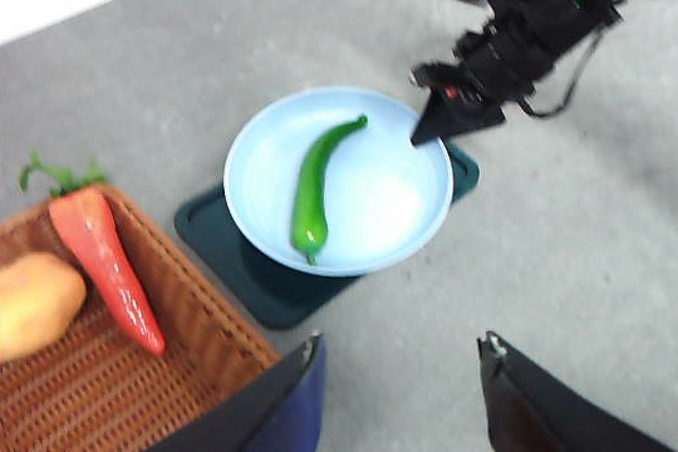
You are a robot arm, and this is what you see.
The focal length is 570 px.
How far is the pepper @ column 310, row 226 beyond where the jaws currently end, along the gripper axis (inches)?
13.8 in
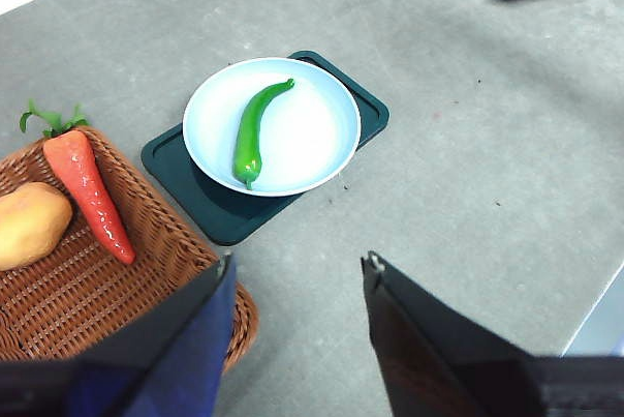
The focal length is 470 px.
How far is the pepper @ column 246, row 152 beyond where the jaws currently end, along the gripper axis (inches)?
14.5 in
